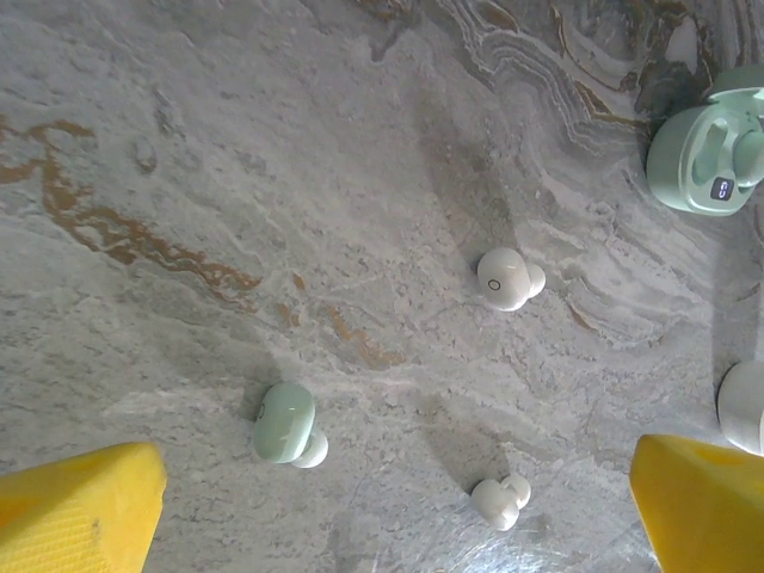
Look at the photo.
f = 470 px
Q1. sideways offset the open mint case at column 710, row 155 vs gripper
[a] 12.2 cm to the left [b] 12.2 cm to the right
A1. b

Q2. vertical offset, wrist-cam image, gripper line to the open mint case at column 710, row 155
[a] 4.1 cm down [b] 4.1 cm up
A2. b

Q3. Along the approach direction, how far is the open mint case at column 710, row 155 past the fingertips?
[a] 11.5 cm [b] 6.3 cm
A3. a

